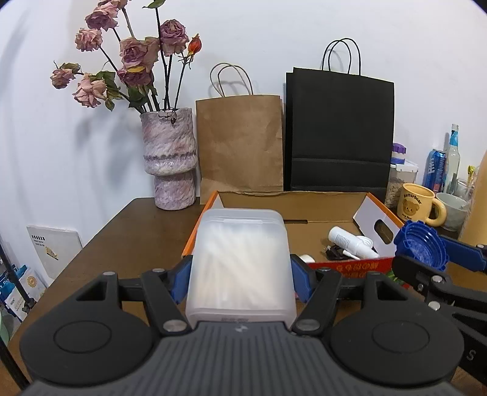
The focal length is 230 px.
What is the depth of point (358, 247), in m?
0.32
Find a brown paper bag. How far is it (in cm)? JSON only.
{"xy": [239, 129], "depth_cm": 52.0}
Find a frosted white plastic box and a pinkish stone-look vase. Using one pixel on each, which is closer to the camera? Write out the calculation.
Frosted white plastic box: at (240, 278), depth ≈ 11.2 cm
Pinkish stone-look vase: at (169, 142), depth ≈ 47.6 cm
Comparison: 11.2 < 47.6
Closer: frosted white plastic box
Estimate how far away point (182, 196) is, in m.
0.55
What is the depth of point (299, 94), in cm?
43.7
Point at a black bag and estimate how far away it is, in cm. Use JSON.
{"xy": [338, 116], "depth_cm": 44.6}
